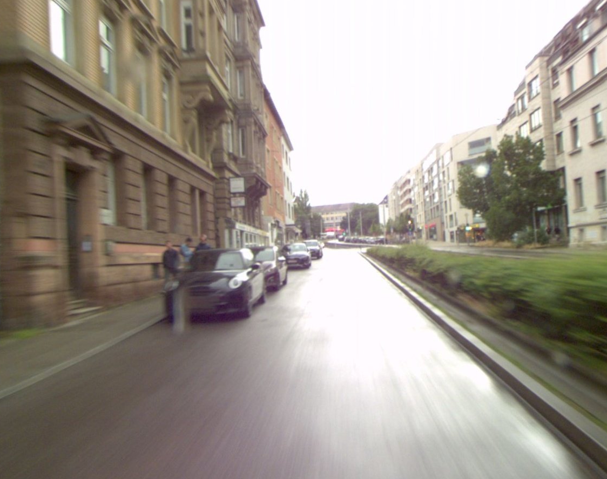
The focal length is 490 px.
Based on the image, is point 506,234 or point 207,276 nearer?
point 207,276

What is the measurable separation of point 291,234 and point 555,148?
28211 millimetres

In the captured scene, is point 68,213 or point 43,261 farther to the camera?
point 68,213

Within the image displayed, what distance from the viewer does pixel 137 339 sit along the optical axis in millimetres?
9025

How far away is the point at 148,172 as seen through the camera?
15.6 meters

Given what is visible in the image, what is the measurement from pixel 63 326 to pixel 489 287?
311 inches

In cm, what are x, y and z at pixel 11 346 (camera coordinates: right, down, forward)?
(-481, 179, 860)

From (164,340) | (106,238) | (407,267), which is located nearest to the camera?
(164,340)

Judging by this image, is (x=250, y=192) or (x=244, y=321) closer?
(x=244, y=321)

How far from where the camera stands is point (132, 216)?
1377cm

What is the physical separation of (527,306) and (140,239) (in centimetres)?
1111

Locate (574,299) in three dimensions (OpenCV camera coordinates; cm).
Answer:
(262, 57, 452)

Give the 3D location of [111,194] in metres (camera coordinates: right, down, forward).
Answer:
(-4.99, -1.19, 13.48)

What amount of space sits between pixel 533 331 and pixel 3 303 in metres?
8.71

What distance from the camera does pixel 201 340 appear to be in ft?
29.8

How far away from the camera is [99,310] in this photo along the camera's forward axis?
1143 centimetres

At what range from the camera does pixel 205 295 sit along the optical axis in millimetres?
9602

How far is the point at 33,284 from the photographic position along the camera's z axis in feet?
29.9

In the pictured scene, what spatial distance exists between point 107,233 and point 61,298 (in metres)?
2.64

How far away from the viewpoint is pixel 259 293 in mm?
11675

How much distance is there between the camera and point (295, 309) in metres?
11.9

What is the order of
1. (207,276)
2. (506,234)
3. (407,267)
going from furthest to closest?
(506,234)
(407,267)
(207,276)

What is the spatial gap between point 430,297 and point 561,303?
667 cm
